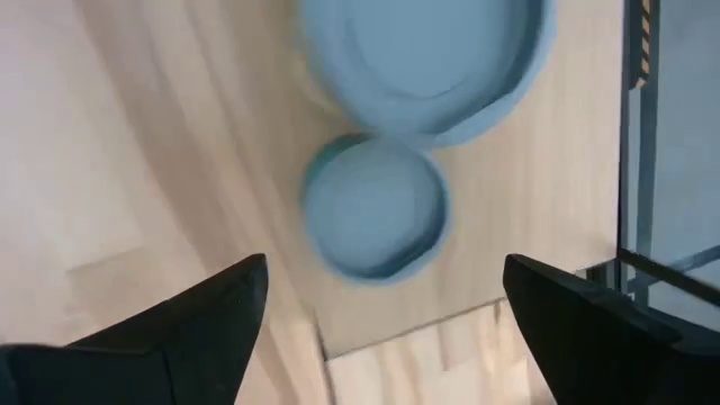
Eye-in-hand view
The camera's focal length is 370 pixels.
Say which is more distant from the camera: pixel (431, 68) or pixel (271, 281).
pixel (271, 281)
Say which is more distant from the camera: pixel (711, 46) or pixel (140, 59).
pixel (711, 46)
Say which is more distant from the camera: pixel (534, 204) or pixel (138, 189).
pixel (534, 204)
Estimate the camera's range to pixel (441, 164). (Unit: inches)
8.7
